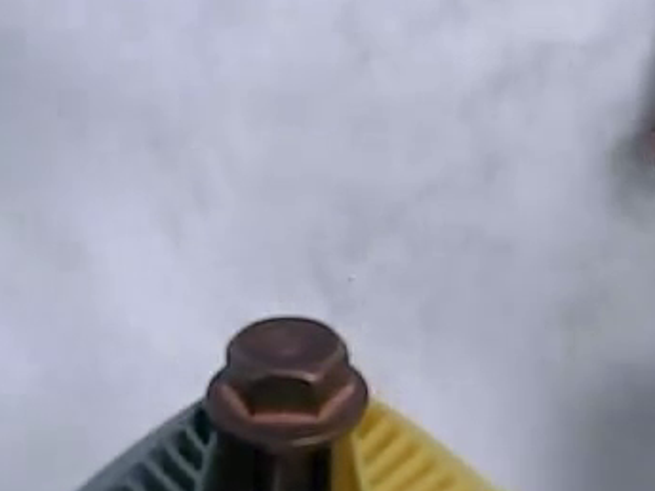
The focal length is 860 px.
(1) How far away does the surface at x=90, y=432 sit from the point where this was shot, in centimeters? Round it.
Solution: around 22 cm
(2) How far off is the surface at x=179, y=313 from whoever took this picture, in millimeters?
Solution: around 210 mm
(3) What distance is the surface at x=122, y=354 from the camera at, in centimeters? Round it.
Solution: around 21 cm
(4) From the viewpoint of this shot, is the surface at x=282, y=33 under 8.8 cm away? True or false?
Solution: false
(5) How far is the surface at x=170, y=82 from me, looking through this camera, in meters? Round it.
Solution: around 0.19 m
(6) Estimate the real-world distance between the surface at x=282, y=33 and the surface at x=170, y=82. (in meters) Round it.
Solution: around 0.03 m
